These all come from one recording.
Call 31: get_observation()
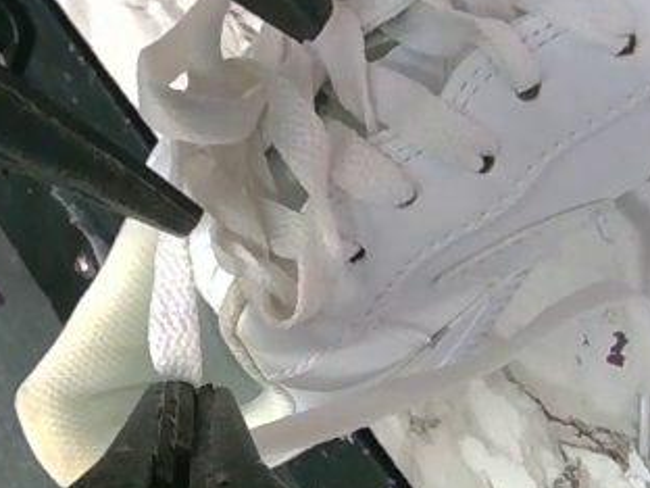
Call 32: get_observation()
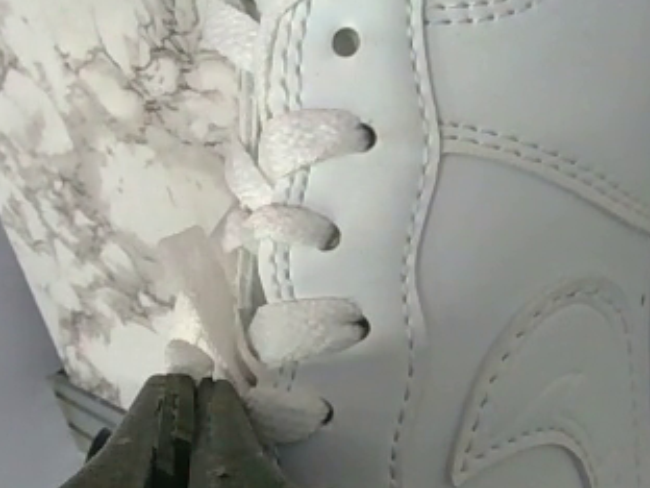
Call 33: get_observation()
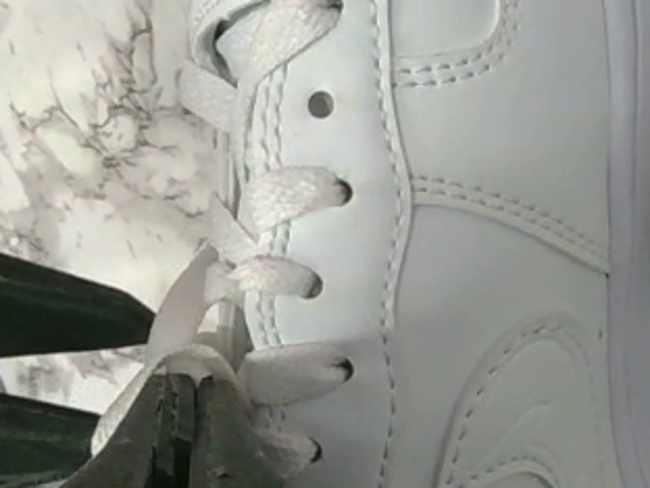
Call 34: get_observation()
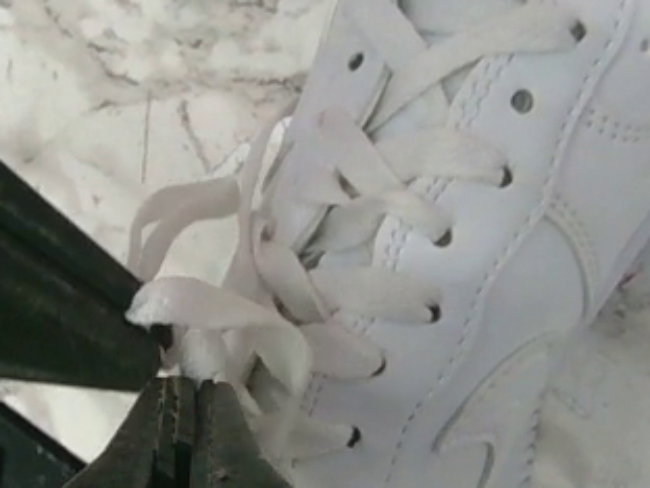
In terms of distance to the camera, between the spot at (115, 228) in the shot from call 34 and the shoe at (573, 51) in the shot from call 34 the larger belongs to the spot at (115, 228) in the shot from call 34.
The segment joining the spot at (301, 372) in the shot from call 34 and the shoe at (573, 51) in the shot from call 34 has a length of 2.8 inches.
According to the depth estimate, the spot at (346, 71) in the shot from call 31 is 5.8 inches from the camera.
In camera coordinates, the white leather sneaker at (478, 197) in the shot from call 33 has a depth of 5.5 inches.
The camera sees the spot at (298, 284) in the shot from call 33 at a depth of 5.3 inches.
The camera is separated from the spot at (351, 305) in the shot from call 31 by 6.1 inches.
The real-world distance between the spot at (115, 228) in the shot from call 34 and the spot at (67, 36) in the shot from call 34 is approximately 2.9 inches.
